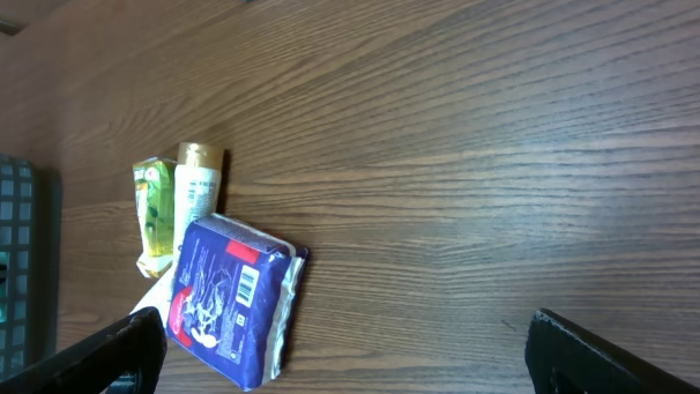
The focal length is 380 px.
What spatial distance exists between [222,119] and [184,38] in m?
0.14

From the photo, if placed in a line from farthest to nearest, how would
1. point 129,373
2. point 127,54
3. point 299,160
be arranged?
point 127,54
point 299,160
point 129,373

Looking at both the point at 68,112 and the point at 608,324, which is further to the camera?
the point at 68,112

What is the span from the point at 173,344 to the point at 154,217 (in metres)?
0.16

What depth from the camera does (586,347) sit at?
7.3 cm

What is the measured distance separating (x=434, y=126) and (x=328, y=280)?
0.553ft

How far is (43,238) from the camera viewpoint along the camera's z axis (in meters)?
0.58

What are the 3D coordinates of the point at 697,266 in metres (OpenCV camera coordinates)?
(0.210, 0.042, 0.229)

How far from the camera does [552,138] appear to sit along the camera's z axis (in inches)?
10.63

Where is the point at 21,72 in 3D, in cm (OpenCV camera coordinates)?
(-65.4, -24.8, 72.3)

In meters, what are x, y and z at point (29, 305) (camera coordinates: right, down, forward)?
(-0.483, 0.164, 0.552)

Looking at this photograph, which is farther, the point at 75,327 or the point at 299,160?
the point at 75,327

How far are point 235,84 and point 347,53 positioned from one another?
14.9 cm

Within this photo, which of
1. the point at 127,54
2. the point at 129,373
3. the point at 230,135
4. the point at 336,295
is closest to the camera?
the point at 129,373

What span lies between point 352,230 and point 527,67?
0.19 meters

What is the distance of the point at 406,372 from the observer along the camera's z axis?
1.020ft

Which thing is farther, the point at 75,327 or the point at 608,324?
the point at 75,327

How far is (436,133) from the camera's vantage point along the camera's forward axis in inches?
12.26

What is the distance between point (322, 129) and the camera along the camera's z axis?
0.37m

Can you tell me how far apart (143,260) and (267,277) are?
0.19m

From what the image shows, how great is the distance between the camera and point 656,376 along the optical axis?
0.204 ft

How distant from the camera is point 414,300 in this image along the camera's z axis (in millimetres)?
311

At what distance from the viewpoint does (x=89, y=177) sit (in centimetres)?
57.0
